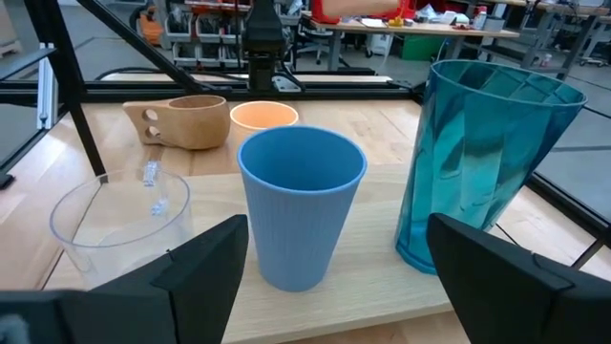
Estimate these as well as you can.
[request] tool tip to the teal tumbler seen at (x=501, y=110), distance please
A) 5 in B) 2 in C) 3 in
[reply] A)
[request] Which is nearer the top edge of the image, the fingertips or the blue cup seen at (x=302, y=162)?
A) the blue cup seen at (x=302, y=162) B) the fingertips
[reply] A)
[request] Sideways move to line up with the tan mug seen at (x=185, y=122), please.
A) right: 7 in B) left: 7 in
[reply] B)
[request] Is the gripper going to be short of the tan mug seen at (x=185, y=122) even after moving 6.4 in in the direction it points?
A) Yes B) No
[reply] A)
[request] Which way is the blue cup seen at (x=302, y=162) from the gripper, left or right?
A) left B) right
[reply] A)
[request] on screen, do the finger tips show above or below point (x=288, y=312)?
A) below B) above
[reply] B)
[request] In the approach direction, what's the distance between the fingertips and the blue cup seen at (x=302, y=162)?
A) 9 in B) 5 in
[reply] B)
